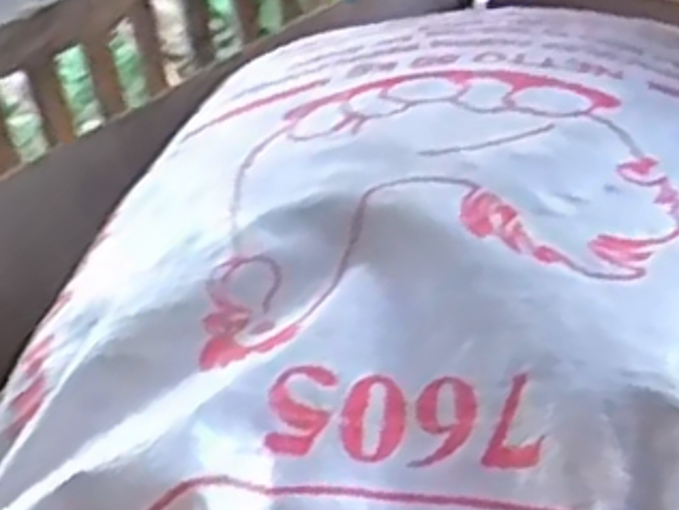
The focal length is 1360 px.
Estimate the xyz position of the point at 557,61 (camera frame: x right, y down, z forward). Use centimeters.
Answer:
(13.2, -11.7, 81.5)

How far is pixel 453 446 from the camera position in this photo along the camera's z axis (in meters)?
0.629

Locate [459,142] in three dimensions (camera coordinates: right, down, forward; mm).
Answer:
(65, -61, 734)

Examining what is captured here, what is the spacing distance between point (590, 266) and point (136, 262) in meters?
0.248

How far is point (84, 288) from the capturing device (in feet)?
2.527

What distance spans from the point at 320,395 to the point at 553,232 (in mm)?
140

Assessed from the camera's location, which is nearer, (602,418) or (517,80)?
(602,418)

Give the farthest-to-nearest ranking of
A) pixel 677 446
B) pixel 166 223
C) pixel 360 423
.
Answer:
pixel 166 223
pixel 360 423
pixel 677 446

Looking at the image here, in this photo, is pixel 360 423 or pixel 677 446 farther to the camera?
pixel 360 423

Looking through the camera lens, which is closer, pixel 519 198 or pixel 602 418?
pixel 602 418

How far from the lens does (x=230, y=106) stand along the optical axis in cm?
90.3

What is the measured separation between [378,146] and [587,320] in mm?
167

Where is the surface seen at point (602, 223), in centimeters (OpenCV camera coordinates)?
(13.1, -1.5, 67.3)

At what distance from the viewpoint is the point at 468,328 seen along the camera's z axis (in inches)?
25.77

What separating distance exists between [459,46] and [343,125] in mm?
116

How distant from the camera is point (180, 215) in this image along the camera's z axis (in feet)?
2.495

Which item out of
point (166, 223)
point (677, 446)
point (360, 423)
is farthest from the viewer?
point (166, 223)

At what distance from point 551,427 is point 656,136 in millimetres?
206

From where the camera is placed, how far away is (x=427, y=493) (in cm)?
62.1

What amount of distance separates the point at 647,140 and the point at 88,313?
0.315 metres

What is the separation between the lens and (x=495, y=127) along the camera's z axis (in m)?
0.742

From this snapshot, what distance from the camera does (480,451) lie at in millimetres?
624

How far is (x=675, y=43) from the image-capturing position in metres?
0.858
